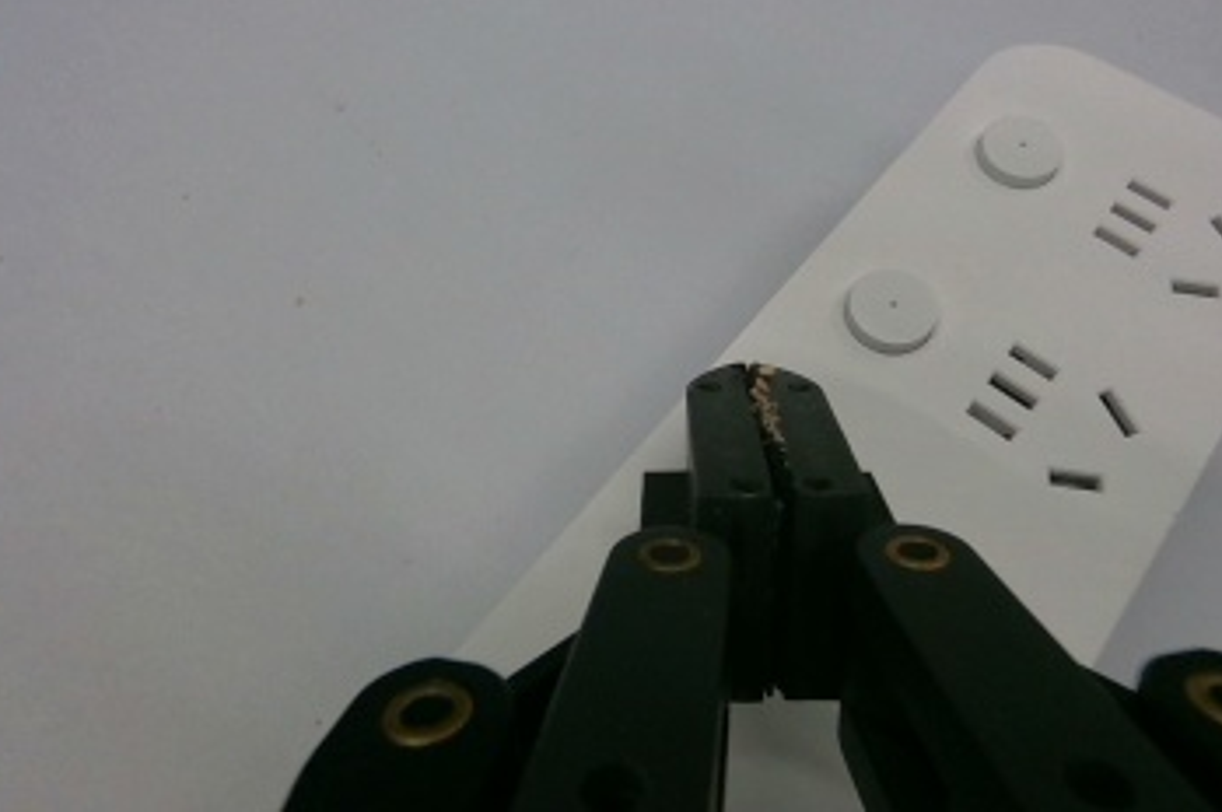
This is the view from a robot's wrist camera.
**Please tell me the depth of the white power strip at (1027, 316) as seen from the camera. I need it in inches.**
4.9 in

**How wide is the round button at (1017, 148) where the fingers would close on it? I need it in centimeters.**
1.5 cm

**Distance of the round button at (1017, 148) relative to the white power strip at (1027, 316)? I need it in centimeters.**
3.4 cm

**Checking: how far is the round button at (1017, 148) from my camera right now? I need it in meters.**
0.137 m

